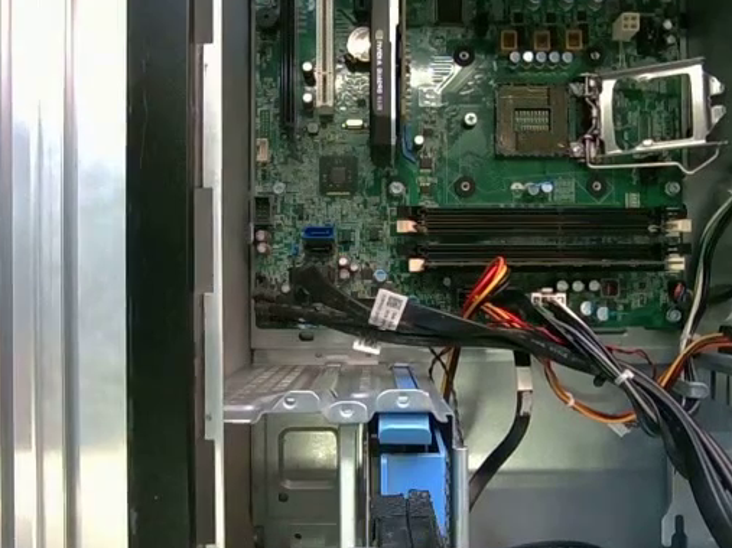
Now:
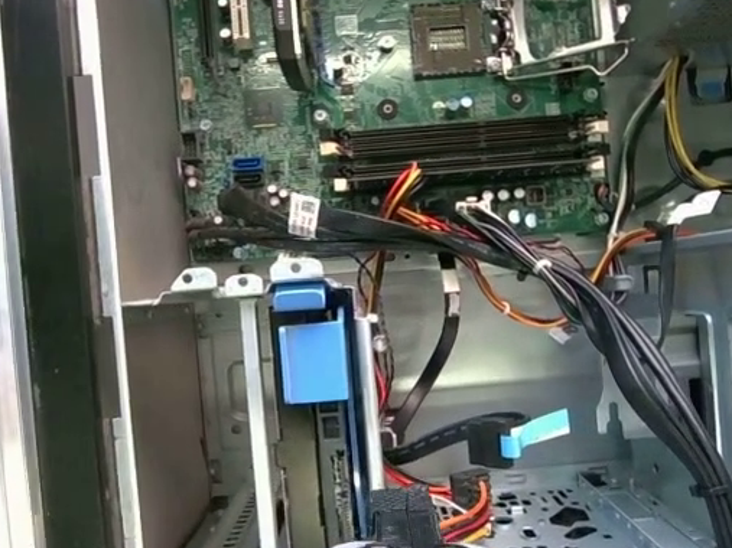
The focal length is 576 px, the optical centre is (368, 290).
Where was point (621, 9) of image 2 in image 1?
[715, 109]
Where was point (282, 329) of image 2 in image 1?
[383, 458]
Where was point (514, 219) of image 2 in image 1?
[586, 311]
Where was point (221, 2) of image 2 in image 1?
[306, 66]
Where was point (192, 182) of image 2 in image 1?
[262, 247]
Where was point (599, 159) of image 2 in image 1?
[680, 261]
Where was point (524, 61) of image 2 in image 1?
[609, 150]
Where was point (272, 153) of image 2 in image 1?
[343, 222]
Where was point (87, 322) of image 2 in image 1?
[188, 444]
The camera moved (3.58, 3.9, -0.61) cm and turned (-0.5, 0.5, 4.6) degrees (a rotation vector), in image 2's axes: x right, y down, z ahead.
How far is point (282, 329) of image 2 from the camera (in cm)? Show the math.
Match in image 1: (383, 458)
Lens distortion: small
Corrected for the turn = (383, 458) rotated by (0.5, -0.5, -4.6) degrees = (391, 451)
Shift in y = 451 − 329 = 122 px
Pixels from centre = 451 − 290 = 161 px
Depth = (focal length × move down − pixels from centre × move ahead) ÷ shift = (576 × 3.9 − 161 × (-0.61)) ÷ 122 = (2246.4 − (-98.21)) ÷ 122 = 2344.61 ÷ 122 = 19.2 cm
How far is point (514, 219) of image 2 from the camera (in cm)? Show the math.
Match in image 1: (586, 311)
Lens distortion: small
Corrected for the turn = (586, 311) rotated by (0.5, -0.5, -4.6) degrees = (581, 289)
Shift in y = 289 − 219 = 70 px
Pixels from centre = 289 − 290 = -1 px
Depth = (focal length × move down − pixels from centre × move ahead) ÷ shift = (576 × 3.9 − (-1) × (-0.61)) ÷ 70 = (2246.4 − 0.61) ÷ 70 = 2245.79 ÷ 70 = 32.1 cm
